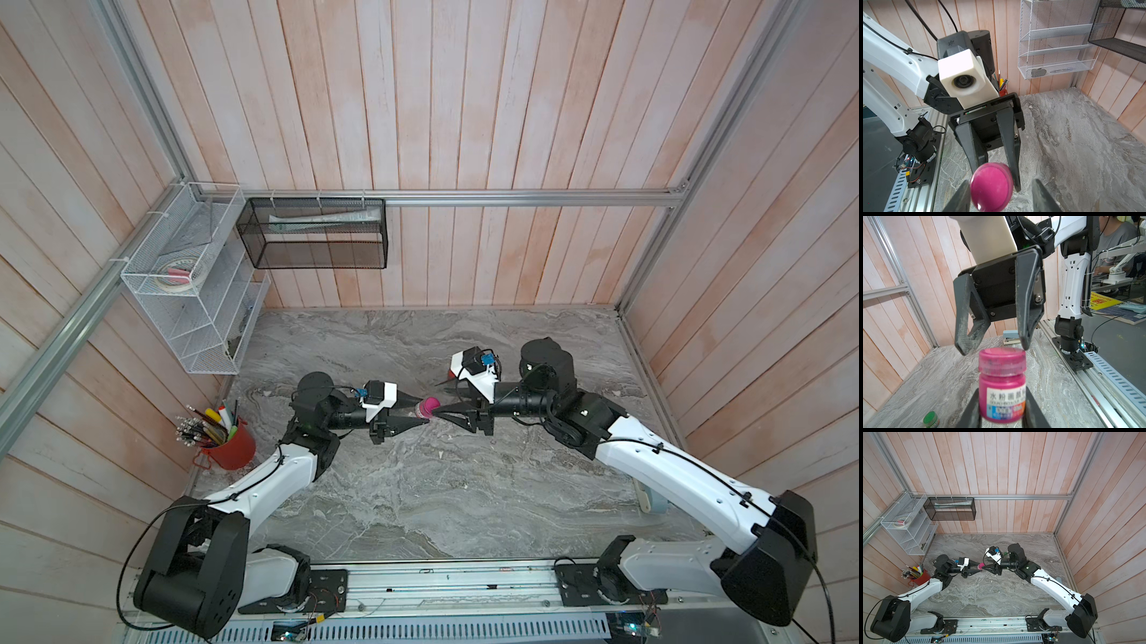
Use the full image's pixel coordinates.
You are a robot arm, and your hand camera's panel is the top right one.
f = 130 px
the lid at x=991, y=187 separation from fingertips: 1 centimeter
